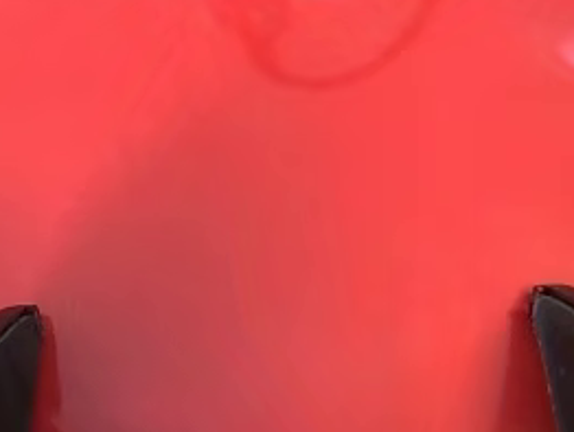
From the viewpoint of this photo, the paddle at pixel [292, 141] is 14.2 cm away.
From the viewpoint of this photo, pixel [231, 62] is 14.9 cm away.
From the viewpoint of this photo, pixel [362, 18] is 15.4 cm away.
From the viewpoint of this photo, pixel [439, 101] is 14.7 cm away.
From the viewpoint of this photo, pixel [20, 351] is 11.1 cm away.
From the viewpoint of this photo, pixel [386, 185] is 13.9 cm away.
